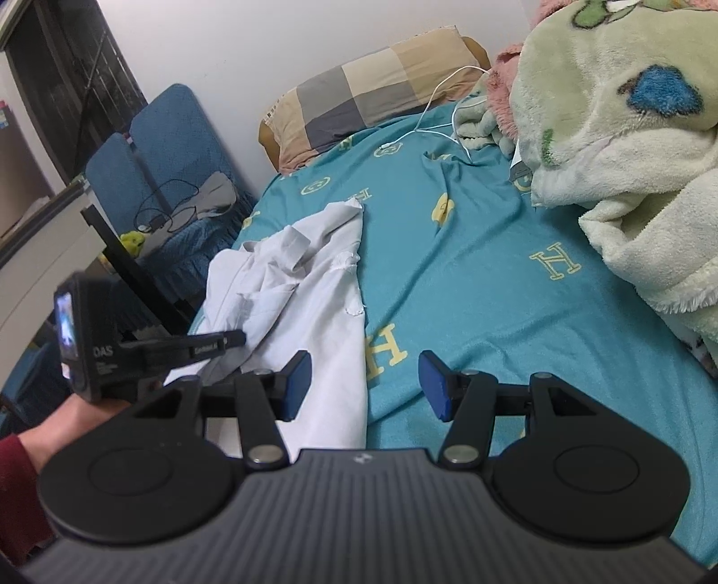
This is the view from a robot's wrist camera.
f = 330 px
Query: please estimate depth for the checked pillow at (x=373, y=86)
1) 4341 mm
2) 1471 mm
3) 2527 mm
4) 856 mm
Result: 4) 856 mm
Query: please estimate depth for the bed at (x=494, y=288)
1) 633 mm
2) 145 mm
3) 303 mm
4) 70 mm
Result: 3) 303 mm
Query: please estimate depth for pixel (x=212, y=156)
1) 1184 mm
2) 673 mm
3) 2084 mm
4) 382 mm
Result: 1) 1184 mm
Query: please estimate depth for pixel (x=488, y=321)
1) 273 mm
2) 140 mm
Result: 1) 273 mm
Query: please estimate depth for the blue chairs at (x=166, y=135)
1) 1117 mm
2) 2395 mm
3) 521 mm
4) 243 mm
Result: 1) 1117 mm
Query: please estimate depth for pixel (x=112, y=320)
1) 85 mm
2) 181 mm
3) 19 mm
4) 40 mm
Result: 2) 181 mm
